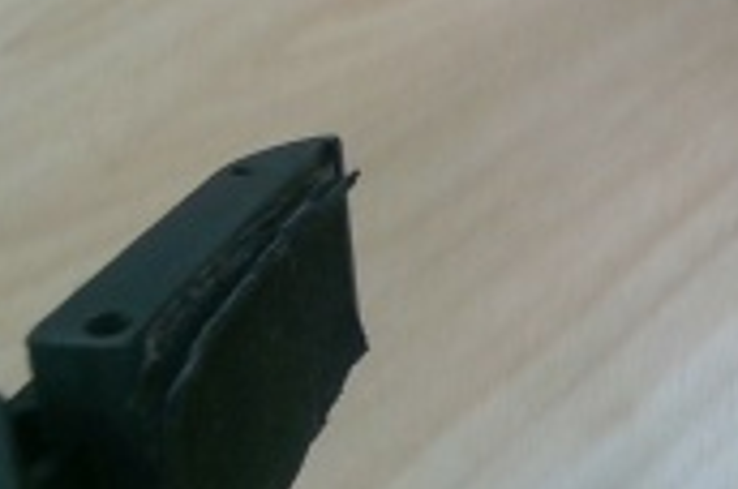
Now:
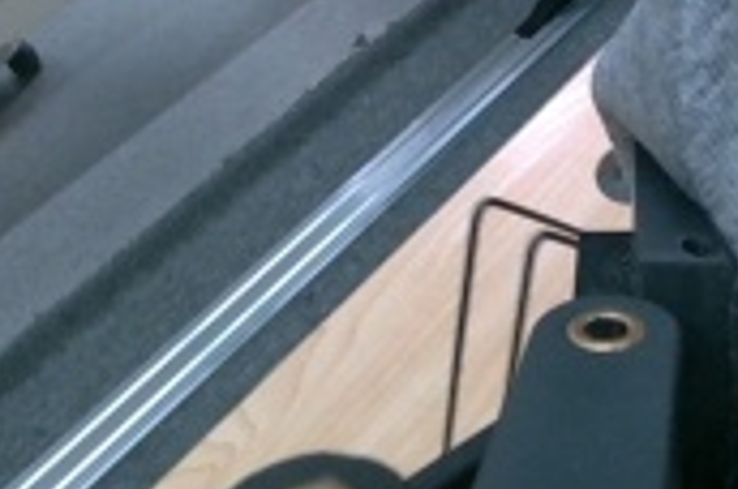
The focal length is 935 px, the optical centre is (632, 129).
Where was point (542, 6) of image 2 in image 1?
out of view
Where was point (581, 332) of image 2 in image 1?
on the gripper
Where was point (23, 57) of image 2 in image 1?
out of view
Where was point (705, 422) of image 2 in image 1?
on the gripper
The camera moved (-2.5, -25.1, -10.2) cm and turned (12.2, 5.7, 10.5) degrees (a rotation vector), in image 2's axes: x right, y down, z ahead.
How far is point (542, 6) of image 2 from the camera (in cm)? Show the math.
In image 1: out of view, so can't triangulate
Estimated depth ≈ 156.2 cm
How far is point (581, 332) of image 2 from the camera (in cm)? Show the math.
In image 1: it moves with the camera, so can't triangulate
Estimated depth ≈ 7.3 cm
